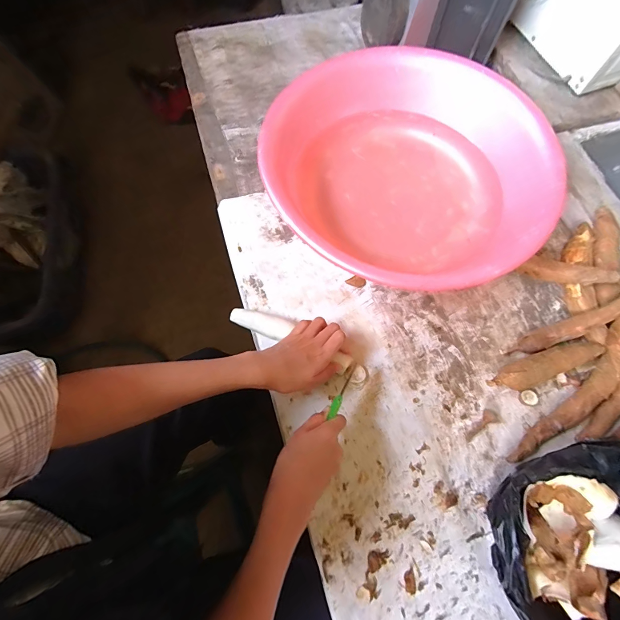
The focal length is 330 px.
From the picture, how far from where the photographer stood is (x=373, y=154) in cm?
58.2

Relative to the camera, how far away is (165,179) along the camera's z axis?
1219mm

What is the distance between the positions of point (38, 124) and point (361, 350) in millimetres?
1572

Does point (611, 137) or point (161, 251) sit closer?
point (611, 137)

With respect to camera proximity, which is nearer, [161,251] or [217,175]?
[217,175]

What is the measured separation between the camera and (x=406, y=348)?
48.4 centimetres

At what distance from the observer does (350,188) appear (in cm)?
56.1

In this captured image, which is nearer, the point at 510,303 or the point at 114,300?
the point at 510,303

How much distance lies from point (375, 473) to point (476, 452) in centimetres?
13.8

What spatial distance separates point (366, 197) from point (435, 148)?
159 mm

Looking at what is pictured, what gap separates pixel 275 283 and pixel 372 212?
0.658ft

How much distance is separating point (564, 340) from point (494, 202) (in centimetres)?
22.8

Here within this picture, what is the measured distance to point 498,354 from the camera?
1.585ft

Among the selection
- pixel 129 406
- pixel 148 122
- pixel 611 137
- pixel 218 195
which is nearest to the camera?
pixel 129 406

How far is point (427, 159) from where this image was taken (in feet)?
1.909

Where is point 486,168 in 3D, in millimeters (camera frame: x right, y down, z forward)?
(289, -230, 542)

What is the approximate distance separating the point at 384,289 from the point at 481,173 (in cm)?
25.8

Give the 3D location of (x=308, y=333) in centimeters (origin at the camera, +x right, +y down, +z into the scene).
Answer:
(-0.1, 3.1, 43.9)

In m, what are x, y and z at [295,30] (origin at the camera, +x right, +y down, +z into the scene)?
(-0.033, -0.611, 0.727)

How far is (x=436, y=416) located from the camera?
45.0cm

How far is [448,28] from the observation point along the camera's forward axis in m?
0.582

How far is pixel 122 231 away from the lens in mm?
1242

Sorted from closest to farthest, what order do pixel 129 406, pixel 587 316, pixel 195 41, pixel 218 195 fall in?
pixel 129 406 → pixel 587 316 → pixel 218 195 → pixel 195 41
